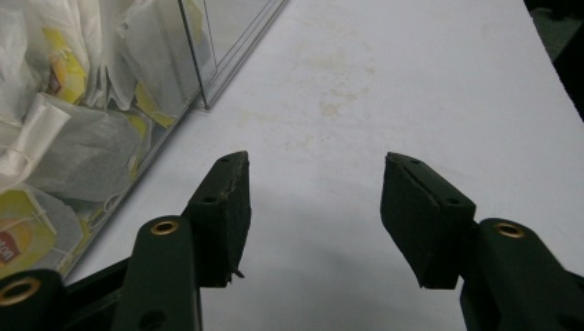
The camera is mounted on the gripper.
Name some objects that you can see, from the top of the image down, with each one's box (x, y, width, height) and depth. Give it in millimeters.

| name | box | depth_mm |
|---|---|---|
| white tea bag | [117, 0, 83, 117] | 131 |
| white tea bag | [76, 0, 29, 108] | 112 |
| white tea bag | [101, 0, 35, 110] | 120 |
| white tea bag | [29, 0, 61, 103] | 108 |
| white tea bag | [0, 94, 70, 98] | 91 |
| white tea bag | [26, 95, 116, 106] | 115 |
| white tea bag | [0, 185, 83, 92] | 96 |

